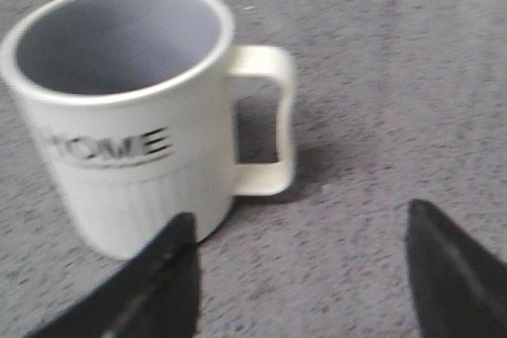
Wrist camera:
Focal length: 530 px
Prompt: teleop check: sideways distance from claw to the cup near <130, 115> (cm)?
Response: left 5.3 centimetres

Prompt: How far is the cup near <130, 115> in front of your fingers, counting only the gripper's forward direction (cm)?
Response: 5.5 centimetres

